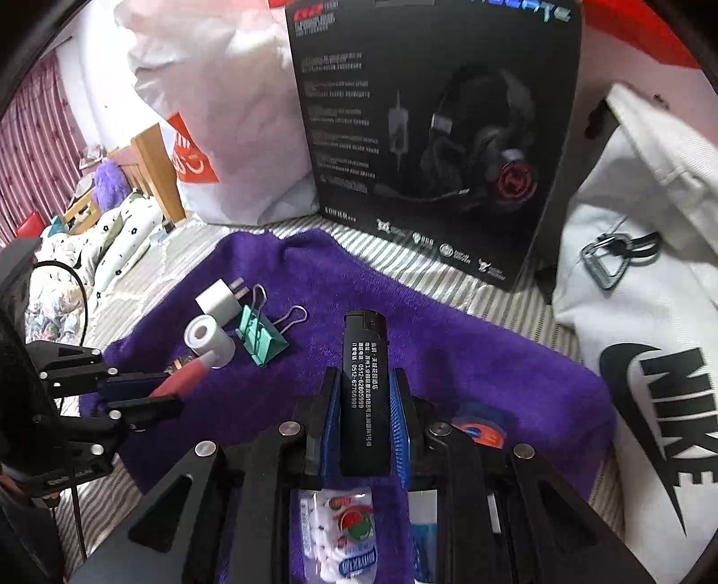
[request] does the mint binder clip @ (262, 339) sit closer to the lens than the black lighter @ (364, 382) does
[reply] no
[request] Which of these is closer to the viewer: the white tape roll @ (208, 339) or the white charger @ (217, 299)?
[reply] white tape roll
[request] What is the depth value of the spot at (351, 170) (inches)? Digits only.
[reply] 8.7
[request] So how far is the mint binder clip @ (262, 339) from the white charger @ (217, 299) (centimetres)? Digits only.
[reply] 5.5
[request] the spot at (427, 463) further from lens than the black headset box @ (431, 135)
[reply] no
